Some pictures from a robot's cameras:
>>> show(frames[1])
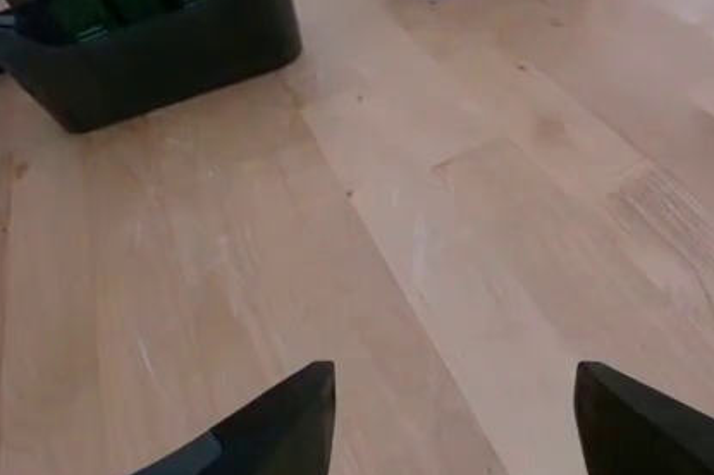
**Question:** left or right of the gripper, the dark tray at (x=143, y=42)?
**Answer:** left

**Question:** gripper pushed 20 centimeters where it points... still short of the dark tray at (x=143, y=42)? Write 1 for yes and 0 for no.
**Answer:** 1

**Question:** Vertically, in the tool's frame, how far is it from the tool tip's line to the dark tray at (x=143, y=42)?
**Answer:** up by 8 centimeters

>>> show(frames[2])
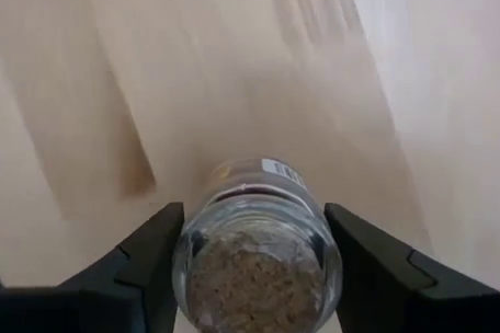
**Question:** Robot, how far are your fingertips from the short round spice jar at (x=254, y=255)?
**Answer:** 4 centimeters

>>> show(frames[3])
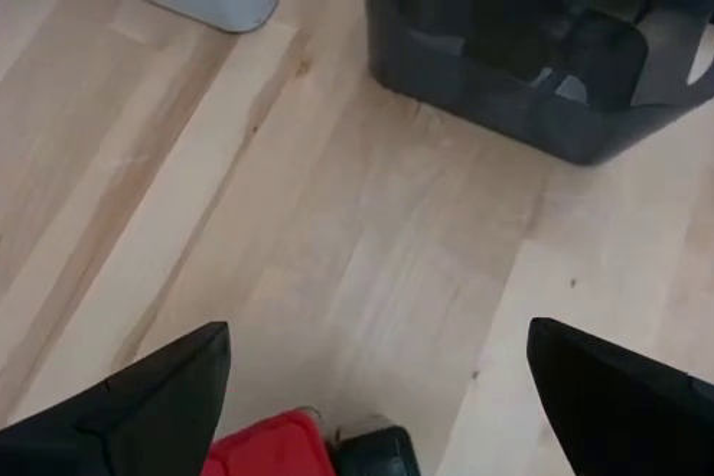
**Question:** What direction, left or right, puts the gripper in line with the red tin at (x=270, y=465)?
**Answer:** left

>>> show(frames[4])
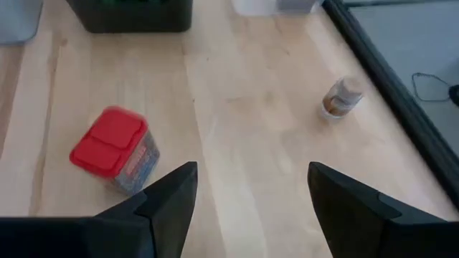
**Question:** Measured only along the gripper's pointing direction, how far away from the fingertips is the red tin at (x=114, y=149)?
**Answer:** 9 centimeters

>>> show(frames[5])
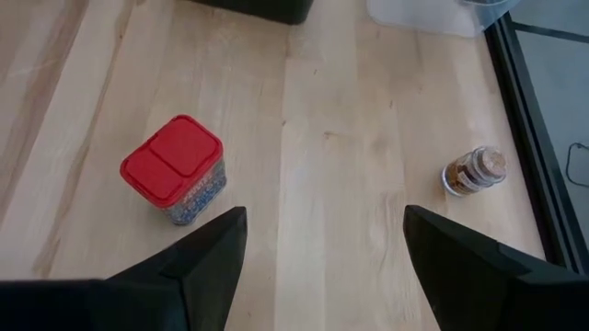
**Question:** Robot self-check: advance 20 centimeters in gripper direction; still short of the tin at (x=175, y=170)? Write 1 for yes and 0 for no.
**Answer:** 0

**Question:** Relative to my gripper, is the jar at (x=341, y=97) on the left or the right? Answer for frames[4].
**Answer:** right

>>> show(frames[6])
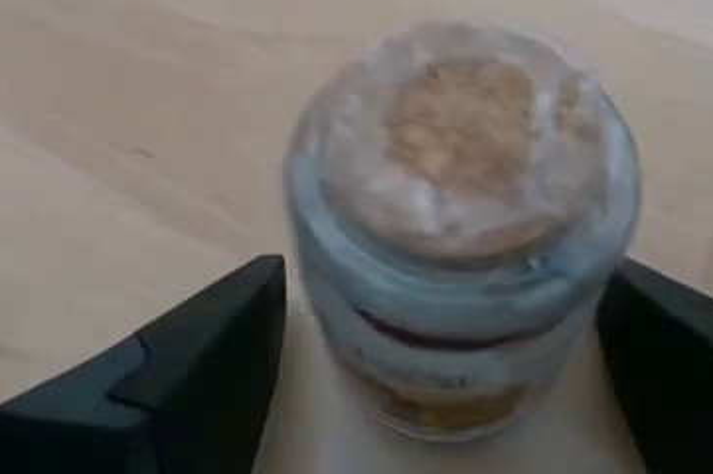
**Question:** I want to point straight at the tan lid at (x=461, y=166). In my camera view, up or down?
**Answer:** up

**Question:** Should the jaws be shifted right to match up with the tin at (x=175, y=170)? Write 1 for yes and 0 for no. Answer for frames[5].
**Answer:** 0

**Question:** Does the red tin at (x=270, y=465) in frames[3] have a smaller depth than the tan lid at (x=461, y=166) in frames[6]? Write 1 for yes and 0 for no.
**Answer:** 0

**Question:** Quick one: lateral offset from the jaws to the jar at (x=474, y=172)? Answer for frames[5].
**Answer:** right by 17 centimeters

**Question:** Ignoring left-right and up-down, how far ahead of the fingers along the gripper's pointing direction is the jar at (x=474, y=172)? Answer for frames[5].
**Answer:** 18 centimeters

